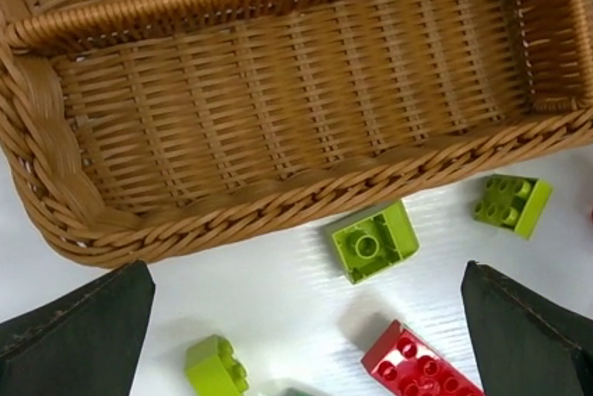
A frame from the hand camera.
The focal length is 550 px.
(1) Direction in the image for moving the red brick at pixel [423, 377] to the tray at pixel [297, 185]? Answer up or down.
Solution: Up
(2) If the goal is to move the gripper away from the red brick at pixel [423, 377], is the correct sideways direction left or right?
Solution: Left
(3) Is a 20 cm forward movement of the gripper going to undershoot the tray at pixel [297, 185] with the fingertips?
Solution: No
(4) Which way along the image's horizontal axis does the red brick at pixel [423, 377] need to go to meet the tray at pixel [297, 185]? Reply with left or right.
Solution: Left
(5) Would the fingertips stop short of being level with the red brick at pixel [423, 377] if the gripper moved 7.6 cm the way it points?
Solution: No
